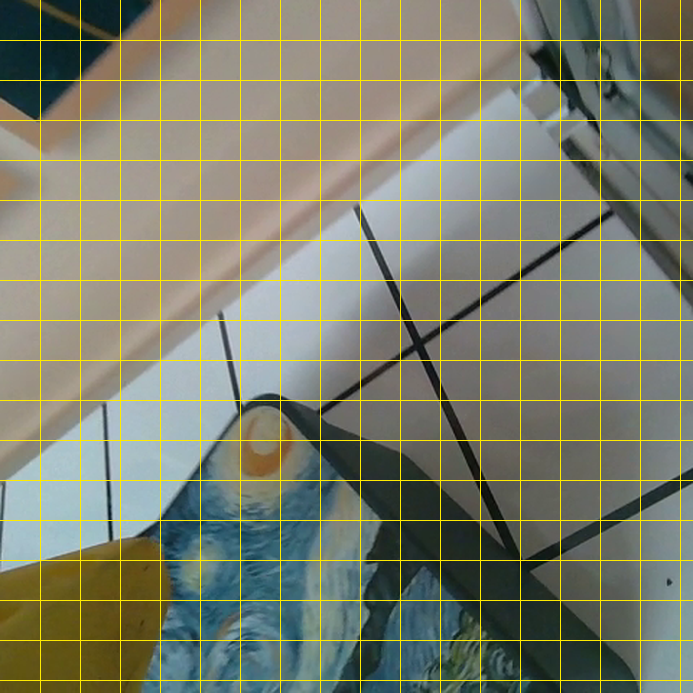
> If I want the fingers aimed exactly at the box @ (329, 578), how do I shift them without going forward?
2.6 centimeters to the left and 3.8 centimeters down.
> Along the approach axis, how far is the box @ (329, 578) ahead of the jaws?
Around 3.1 centimeters to go.
